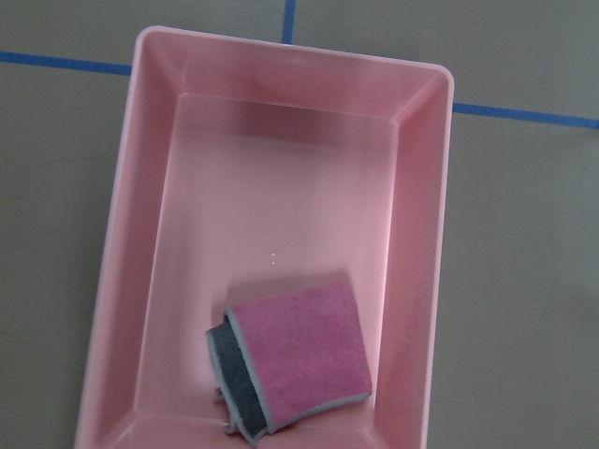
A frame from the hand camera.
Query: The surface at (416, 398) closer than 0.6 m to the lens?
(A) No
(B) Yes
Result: (B) Yes
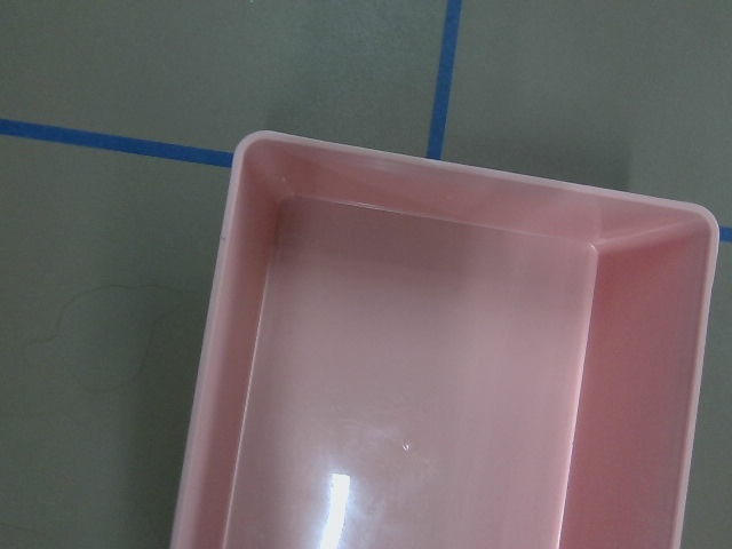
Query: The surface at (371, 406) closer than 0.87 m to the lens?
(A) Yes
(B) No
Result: (A) Yes
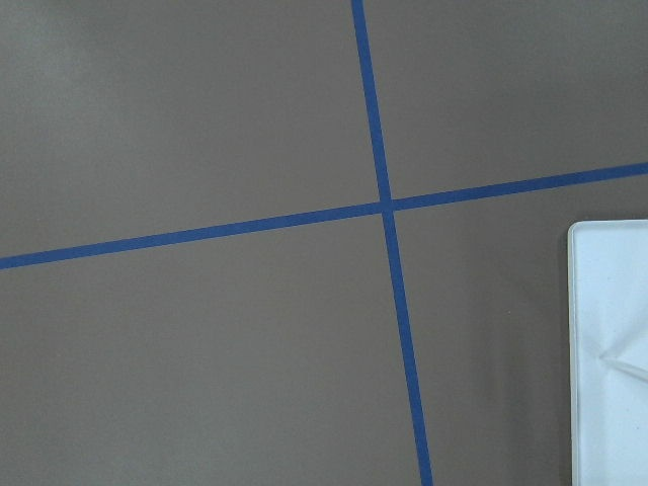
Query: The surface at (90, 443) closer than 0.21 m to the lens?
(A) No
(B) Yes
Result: (A) No
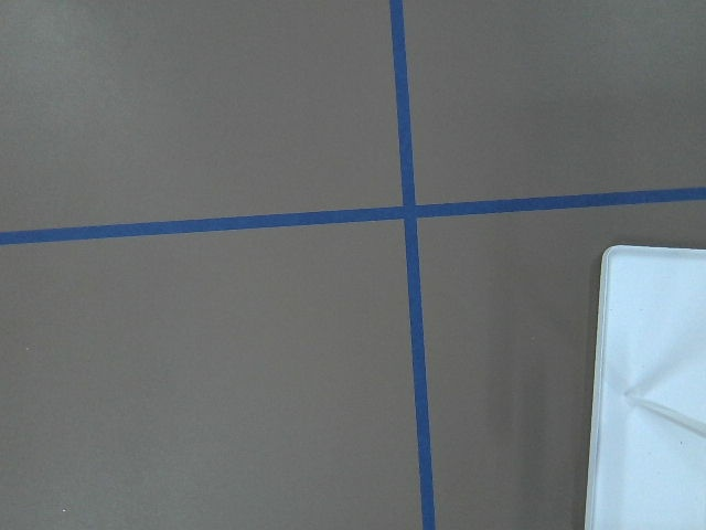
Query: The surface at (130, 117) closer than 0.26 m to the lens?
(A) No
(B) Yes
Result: (A) No
